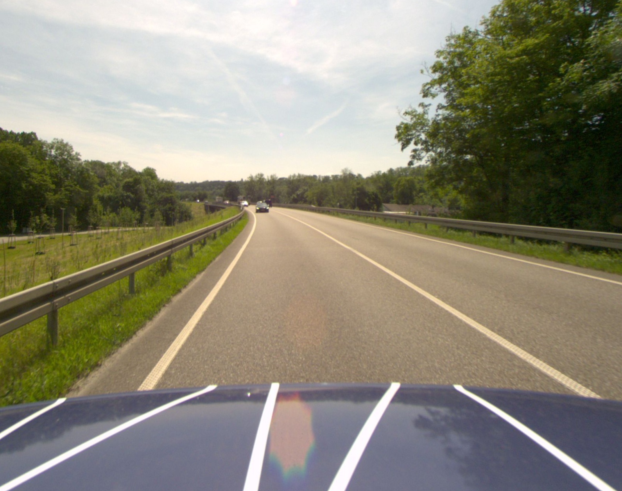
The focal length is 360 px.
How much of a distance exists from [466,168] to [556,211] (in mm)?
10680

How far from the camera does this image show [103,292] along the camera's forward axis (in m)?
4.46

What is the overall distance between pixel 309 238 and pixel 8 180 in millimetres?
68307

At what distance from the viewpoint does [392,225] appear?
20.8 m

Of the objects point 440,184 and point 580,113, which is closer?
point 580,113

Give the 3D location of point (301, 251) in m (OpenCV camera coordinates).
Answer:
(-0.39, 0.18, 11.81)

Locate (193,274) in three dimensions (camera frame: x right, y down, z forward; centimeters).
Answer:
(-267, 63, 783)

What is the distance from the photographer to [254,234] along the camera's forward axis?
1788 centimetres

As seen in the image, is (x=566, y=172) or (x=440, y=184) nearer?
(x=566, y=172)

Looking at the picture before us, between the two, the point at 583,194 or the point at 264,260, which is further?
the point at 583,194

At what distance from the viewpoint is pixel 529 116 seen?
14.8 meters

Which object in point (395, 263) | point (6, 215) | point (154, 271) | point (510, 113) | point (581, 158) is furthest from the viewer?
point (6, 215)

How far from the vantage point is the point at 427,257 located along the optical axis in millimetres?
10380

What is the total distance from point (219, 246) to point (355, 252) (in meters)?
4.60

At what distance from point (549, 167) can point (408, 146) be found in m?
9.19

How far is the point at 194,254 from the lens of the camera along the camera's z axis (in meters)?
10.2

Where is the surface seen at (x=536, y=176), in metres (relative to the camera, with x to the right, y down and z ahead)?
(8.11, -2.58, 13.68)

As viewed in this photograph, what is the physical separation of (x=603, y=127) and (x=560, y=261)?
6.67m

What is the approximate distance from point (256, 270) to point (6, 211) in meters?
76.8

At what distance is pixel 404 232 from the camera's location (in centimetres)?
1789

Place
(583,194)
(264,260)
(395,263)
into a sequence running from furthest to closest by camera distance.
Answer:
(583,194) > (264,260) > (395,263)

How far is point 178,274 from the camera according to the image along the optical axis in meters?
7.50

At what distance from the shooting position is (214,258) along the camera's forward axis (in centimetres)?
1009
